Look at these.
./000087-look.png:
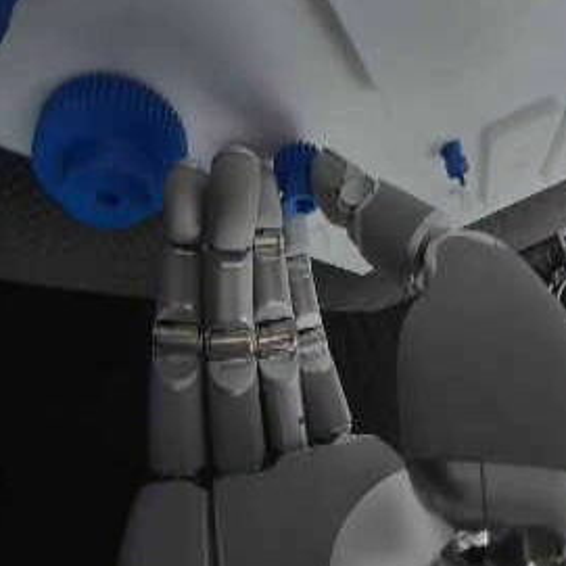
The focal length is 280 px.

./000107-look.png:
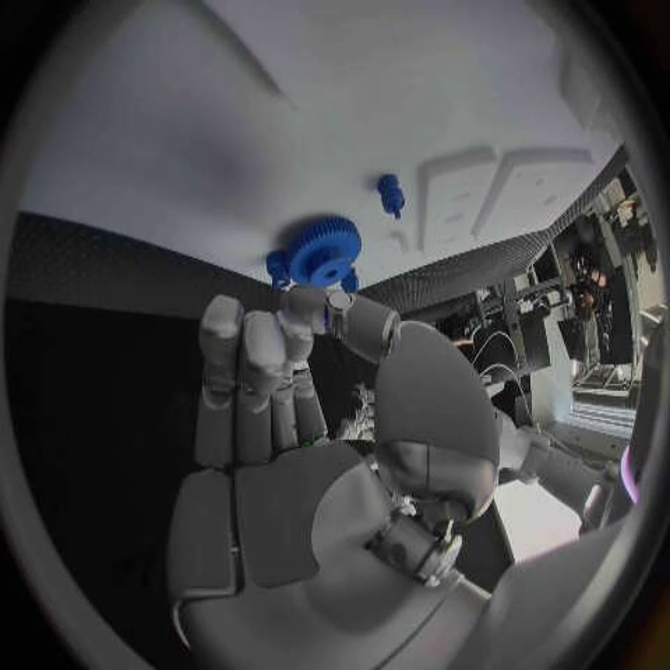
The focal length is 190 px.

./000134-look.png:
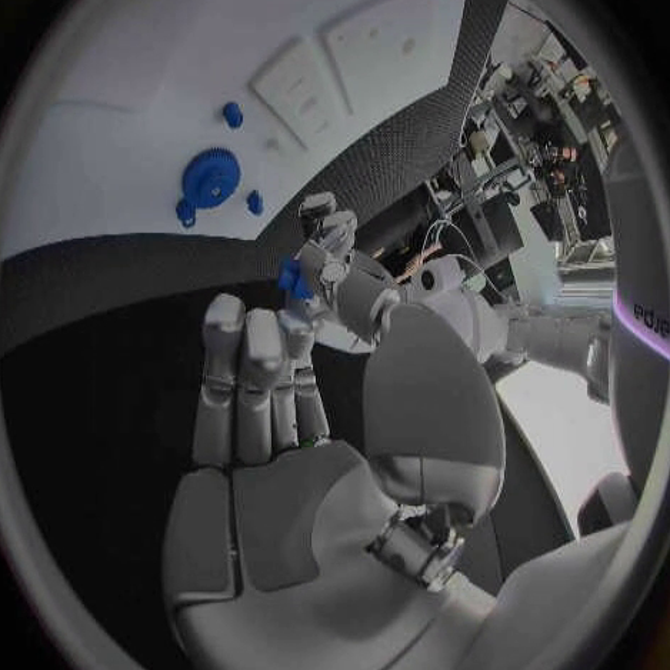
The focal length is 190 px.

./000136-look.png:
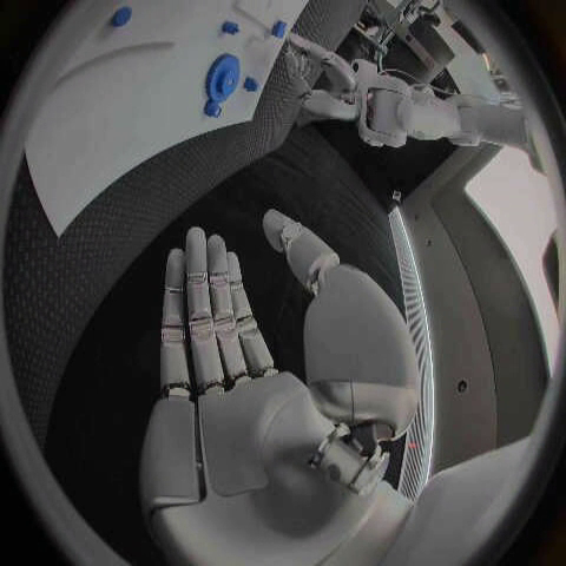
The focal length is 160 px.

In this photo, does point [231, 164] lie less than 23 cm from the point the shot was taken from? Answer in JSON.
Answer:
{"answer": false}
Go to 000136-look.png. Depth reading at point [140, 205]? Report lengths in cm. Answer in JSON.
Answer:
{"answer_cm": 16.6}
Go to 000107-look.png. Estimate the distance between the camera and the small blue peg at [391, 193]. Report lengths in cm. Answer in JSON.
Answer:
{"answer_cm": 9.3}
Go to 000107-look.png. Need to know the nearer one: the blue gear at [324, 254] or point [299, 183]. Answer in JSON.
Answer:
{"answer": "point [299, 183]"}
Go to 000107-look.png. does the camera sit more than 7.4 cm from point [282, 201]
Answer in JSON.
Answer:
{"answer": true}
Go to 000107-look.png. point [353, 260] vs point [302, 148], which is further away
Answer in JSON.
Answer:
{"answer": "point [353, 260]"}
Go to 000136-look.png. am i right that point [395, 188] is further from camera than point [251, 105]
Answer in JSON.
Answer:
{"answer": true}
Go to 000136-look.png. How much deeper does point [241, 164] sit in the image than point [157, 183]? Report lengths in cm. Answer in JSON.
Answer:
{"answer_cm": 23.9}
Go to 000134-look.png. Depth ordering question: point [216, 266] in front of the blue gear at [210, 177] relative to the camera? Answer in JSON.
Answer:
{"answer": false}
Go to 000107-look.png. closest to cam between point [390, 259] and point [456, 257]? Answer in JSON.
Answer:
{"answer": "point [390, 259]"}
